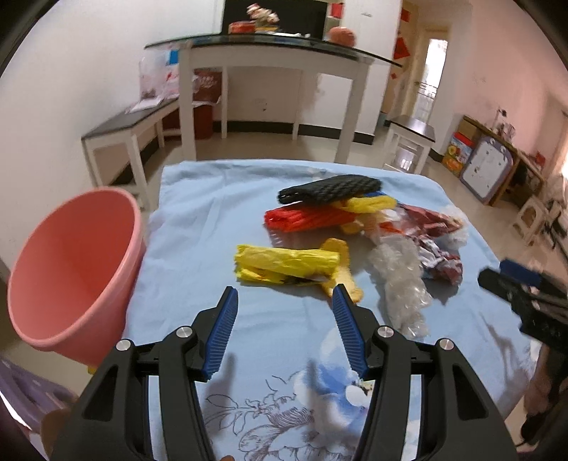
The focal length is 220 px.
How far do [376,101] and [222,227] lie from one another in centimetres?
214.3

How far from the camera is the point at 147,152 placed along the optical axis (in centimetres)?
130.4

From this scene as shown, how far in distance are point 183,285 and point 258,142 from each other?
168.1 cm

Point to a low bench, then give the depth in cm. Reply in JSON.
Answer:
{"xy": [131, 128], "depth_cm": 64.4}

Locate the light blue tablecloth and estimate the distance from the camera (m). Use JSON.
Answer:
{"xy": [199, 220], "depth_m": 0.236}

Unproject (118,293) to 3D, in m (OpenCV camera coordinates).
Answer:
(-0.135, 0.048, 0.134)

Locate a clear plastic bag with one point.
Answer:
(401, 280)

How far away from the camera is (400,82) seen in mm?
2407

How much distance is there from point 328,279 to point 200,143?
5.665ft

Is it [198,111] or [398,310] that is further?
[198,111]

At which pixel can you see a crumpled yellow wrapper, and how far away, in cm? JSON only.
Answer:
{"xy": [284, 264], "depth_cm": 18.3}

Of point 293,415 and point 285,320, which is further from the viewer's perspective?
point 285,320

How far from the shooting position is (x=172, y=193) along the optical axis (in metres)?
0.265

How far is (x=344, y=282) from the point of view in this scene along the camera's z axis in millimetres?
197

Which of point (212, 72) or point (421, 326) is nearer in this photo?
point (421, 326)

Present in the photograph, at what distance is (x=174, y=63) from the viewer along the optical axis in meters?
1.142

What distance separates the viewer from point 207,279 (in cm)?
18.7

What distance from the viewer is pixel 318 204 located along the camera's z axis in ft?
0.638

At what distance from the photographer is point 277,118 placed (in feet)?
5.729

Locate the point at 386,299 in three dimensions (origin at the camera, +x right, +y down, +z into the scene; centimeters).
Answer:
(9.9, 6.4, 19.0)

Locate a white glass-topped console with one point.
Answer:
[269, 60]

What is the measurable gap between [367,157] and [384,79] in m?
0.837

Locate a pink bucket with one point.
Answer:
[71, 270]
